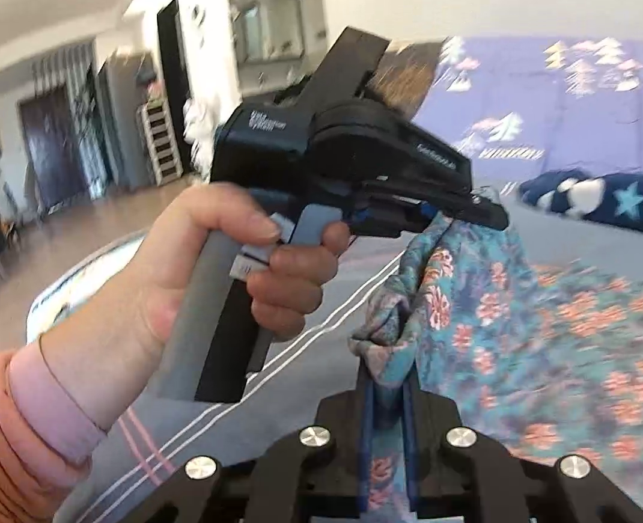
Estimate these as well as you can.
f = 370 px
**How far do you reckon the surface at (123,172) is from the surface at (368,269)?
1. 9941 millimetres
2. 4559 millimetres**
2

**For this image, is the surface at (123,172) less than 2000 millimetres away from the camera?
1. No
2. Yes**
1

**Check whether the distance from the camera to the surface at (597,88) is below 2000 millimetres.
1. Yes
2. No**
1

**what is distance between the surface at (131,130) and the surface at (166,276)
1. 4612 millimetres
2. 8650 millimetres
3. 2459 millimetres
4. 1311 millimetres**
1

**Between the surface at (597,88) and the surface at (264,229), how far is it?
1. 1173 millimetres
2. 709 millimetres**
1

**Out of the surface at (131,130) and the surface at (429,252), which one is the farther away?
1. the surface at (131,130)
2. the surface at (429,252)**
1

